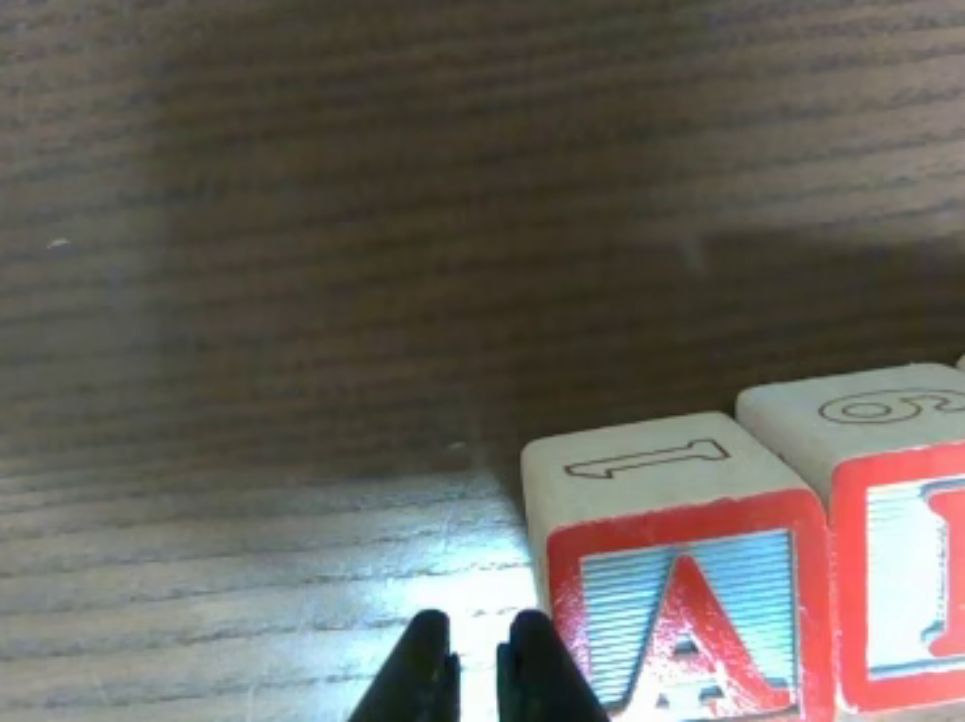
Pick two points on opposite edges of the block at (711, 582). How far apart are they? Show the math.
True size ≈ 3.0 cm
Edges: (544, 605), (824, 568)
Size in pixels = √((824 − 544)² + (605 − 568)²) = 282 px
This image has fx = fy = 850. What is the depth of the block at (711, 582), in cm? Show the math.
Distance = focal length × true size / size in pixels = 850 × 3.0 / 282 = 9.0 cm
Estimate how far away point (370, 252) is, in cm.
11.1
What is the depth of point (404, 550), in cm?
12.0
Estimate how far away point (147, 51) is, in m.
0.105
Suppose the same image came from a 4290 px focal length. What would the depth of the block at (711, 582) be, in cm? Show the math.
Distance = focal length × true size / size in pixels = 4290 × 3.0 / 282 = 45.6 cm
